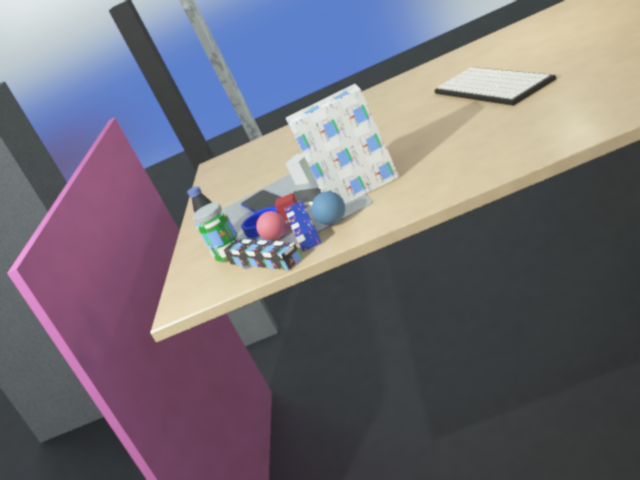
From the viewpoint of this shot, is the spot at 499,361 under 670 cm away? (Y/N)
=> Y.
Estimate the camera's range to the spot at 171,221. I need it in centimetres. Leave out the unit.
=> 279
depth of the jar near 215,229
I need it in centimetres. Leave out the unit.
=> 189
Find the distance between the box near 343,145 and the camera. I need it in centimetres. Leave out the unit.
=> 188
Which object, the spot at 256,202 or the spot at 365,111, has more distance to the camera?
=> spot at 256,202
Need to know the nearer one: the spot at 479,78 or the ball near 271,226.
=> ball near 271,226
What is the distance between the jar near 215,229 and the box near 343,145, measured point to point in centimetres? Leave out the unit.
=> 33
